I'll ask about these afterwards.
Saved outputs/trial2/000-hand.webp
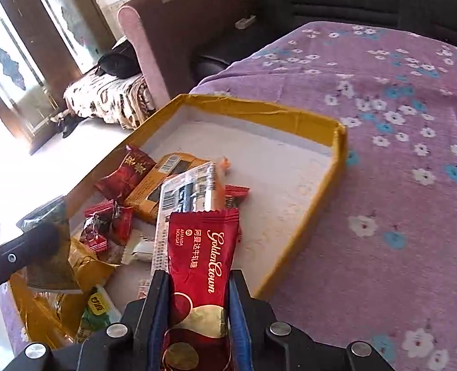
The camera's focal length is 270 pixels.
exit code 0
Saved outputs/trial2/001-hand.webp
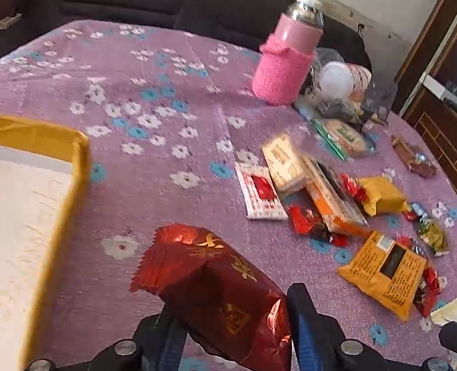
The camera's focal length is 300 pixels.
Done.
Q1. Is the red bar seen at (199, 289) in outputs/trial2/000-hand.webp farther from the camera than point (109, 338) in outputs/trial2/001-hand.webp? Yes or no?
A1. No

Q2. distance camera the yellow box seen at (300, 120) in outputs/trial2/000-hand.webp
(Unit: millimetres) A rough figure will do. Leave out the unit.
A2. 273

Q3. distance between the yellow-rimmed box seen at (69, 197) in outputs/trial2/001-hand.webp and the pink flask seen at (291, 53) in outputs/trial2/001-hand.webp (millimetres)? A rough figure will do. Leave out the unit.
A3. 367

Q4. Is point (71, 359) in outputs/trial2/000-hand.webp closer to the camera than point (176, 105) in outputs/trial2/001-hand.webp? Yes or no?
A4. Yes

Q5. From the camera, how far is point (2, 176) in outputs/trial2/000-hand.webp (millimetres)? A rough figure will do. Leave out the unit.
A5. 2276

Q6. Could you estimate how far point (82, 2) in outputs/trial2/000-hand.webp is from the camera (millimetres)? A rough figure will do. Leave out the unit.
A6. 2317

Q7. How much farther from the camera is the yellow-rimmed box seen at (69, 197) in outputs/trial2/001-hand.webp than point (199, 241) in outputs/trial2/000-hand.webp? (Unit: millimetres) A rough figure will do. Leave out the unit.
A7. 52

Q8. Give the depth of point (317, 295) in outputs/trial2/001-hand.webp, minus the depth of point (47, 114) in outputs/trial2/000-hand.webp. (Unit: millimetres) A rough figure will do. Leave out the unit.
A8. -2298

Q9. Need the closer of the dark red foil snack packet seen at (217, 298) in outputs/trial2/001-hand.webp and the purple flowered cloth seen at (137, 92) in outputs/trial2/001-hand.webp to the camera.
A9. dark red foil snack packet

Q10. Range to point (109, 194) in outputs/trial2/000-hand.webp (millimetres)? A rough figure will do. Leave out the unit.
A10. 275

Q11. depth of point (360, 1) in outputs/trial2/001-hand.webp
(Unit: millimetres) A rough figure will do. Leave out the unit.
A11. 1404

